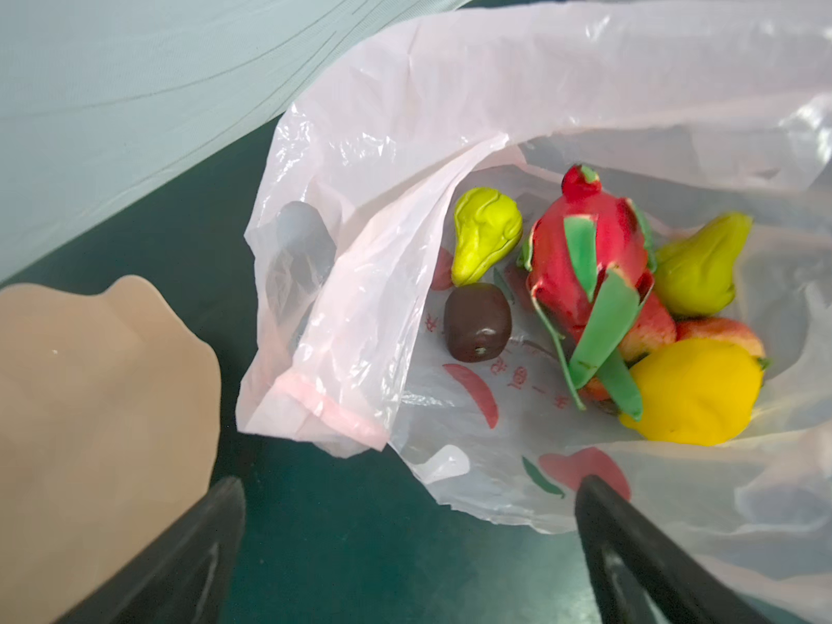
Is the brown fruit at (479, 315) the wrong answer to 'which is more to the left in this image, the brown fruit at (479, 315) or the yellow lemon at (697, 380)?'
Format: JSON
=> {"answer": "no"}
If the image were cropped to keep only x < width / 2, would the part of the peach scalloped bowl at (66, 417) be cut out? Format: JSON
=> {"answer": "no"}
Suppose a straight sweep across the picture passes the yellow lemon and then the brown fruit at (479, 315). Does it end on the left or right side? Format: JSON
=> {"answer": "left"}
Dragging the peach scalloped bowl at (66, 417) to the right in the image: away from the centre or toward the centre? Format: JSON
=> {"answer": "toward the centre"}
